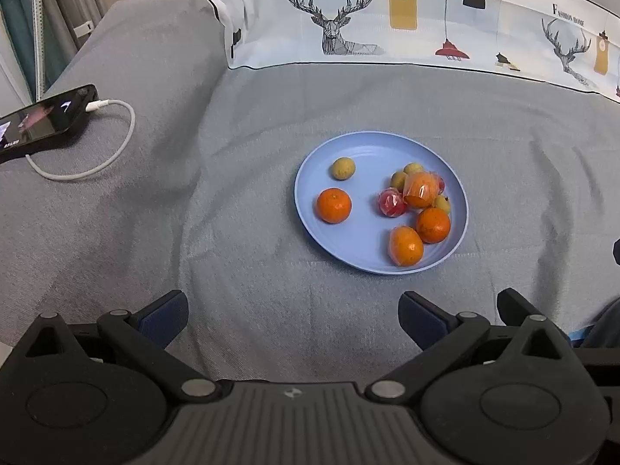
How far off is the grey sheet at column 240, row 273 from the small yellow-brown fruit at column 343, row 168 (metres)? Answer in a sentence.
Taking depth into account, the small yellow-brown fruit at column 343, row 168 and the grey sheet are 0.166 metres apart.
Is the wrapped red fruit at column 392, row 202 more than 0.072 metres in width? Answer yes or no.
No
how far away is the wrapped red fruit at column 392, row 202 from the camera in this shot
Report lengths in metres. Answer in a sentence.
The depth of the wrapped red fruit at column 392, row 202 is 0.333 metres.
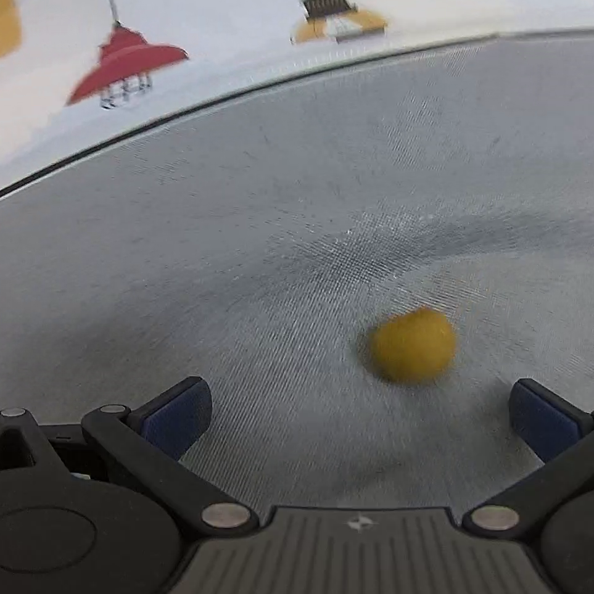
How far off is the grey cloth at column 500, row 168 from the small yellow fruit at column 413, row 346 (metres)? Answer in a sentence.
Taking depth into account, the small yellow fruit and the grey cloth are 0.104 metres apart.
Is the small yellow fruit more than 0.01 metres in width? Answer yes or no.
Yes
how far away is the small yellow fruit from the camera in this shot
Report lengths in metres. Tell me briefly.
The depth of the small yellow fruit is 0.152 metres.
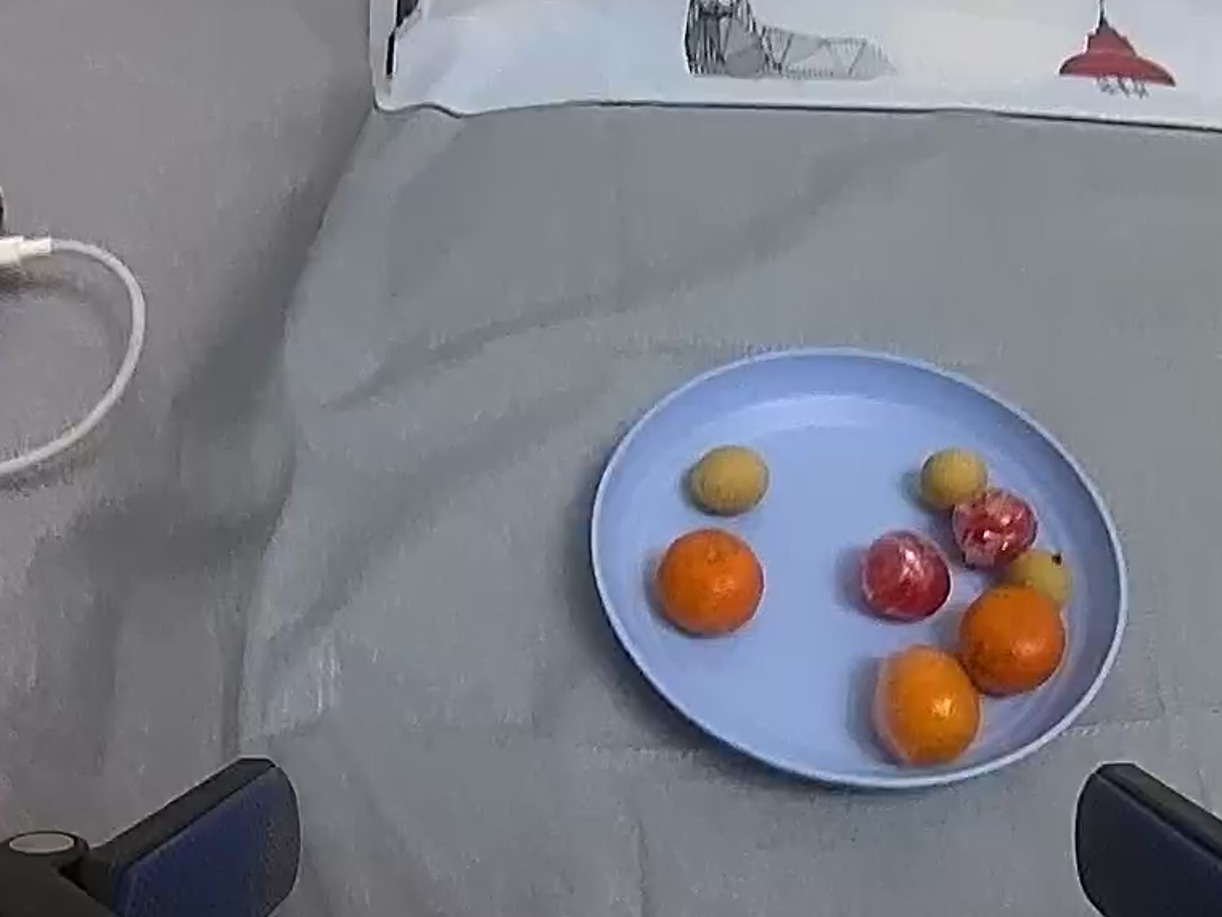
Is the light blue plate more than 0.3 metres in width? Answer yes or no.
No
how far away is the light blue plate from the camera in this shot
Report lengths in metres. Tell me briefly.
The depth of the light blue plate is 0.488 metres.
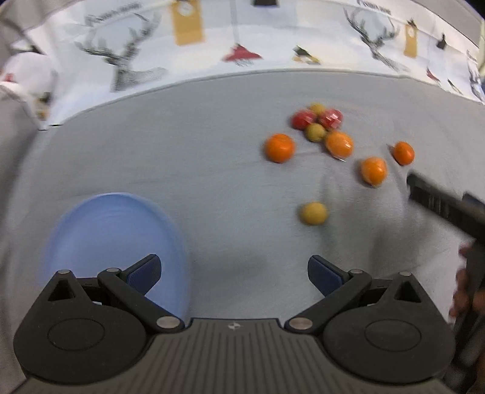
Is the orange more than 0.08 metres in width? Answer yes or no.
No
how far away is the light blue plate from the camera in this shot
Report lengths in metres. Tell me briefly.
The depth of the light blue plate is 0.232 metres.
